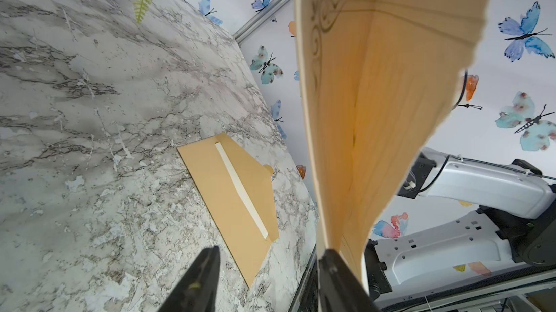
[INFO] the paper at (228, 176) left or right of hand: left
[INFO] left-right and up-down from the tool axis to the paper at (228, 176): 6.8cm to the left; 16.7cm down
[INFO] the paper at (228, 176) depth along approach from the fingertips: 26.6cm
